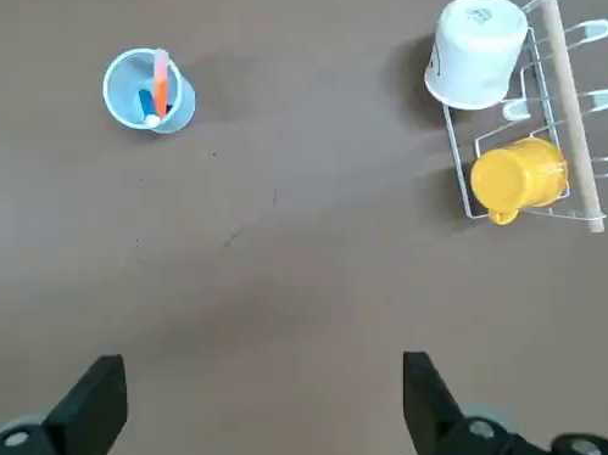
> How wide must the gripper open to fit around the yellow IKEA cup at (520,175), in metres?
I'd estimate 0.065 metres.
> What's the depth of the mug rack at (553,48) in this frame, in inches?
Depth: 17.9 inches.
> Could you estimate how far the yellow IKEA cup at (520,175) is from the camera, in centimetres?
Around 45.9 centimetres.
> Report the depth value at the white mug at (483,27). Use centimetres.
The white mug at (483,27) sits about 47.0 centimetres away.
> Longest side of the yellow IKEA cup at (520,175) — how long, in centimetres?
Estimated 9.4 centimetres.
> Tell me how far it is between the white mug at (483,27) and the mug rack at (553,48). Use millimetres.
They're about 69 millimetres apart.
